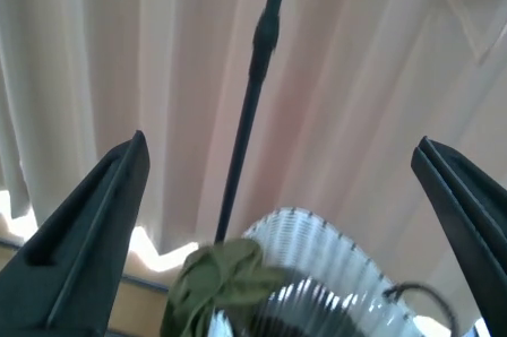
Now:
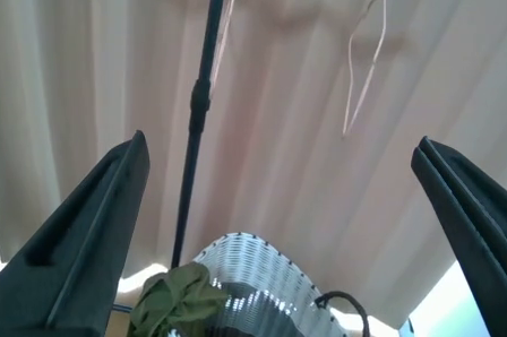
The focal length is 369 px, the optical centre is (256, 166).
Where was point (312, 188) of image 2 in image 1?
[374, 167]
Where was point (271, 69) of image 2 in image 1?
[340, 20]
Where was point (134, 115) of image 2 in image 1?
[180, 73]
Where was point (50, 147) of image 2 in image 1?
[90, 106]
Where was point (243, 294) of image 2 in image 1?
[292, 281]
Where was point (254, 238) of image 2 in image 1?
[310, 215]
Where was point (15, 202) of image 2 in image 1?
[52, 167]
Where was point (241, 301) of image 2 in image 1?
[289, 289]
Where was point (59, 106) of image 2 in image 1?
[101, 59]
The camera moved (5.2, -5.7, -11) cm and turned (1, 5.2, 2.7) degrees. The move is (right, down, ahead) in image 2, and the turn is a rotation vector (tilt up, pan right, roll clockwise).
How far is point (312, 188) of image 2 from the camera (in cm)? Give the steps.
Match in image 1: (374, 167)
Lens distortion: small
Without the rotation = (374, 167) rotated by (-1, -5.2, -2.7) degrees = (338, 169)
Disparity in x = 338 - 312 = 26 px
Pixels from centre = 338 - 256 = 82 px
Depth = (focal length * move right - pixels from centre * move ahead) / disparity = (369 * 5.2 - 82 * (-11)) / 26 = (1918.8 - (-902)) / 26 = 2820.8 / 26 = 108.5 cm
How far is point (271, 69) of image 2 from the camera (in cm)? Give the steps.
Match in image 1: (340, 20)
Lens distortion: small
Without the rotation = (340, 20) rotated by (-1, -5.2, -2.7) degrees = (298, 27)
Disparity in y = 27 - 69 = -42 px
Pixels from centre = 27 - 166 = -139 px
Depth = (focal length * move down - pixels from centre * move ahead) / disparity = (369 * (-5.7) - (-139) * (-11)) / (-42) = (-2103.3 - 1529) / (-42) = -3632.3 / (-42) = 86.5 cm
